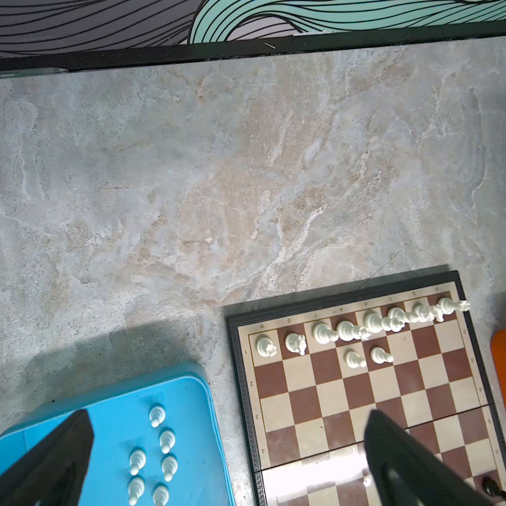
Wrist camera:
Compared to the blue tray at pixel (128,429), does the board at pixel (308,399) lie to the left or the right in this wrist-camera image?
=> right
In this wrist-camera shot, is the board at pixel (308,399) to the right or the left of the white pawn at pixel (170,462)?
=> right
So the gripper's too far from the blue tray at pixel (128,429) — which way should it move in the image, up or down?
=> down
